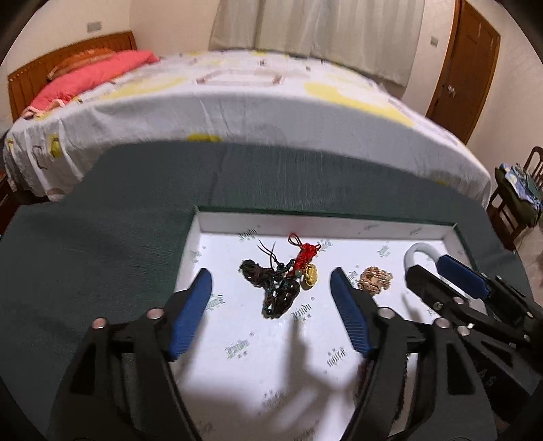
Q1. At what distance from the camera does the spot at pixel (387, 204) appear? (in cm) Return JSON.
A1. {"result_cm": 28.8}

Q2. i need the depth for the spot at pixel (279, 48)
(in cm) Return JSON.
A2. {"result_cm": 119.5}

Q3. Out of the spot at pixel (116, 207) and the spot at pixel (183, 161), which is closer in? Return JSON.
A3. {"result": "spot at pixel (116, 207)"}

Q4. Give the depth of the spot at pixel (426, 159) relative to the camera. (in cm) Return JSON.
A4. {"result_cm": 36.6}

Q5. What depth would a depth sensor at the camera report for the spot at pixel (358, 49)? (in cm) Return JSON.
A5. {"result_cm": 110.1}

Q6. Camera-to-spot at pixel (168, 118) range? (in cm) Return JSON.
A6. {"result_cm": 35.4}

